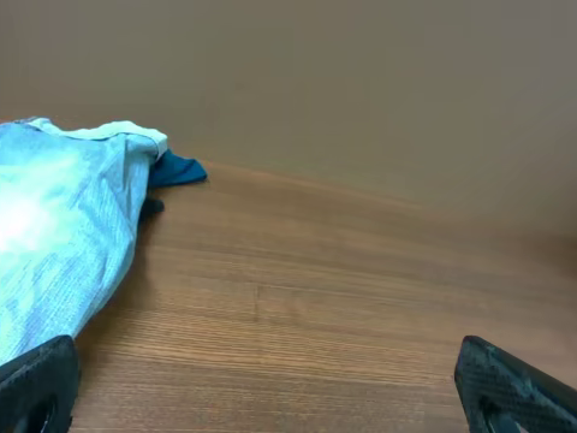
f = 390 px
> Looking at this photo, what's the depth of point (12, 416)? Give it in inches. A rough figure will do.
3 inches
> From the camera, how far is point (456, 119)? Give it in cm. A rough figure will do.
63 centimeters
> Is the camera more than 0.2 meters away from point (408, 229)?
yes
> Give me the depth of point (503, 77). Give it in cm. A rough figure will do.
61 centimeters
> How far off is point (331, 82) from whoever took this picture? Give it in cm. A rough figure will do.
58 centimeters
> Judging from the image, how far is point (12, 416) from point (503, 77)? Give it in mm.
701 millimeters
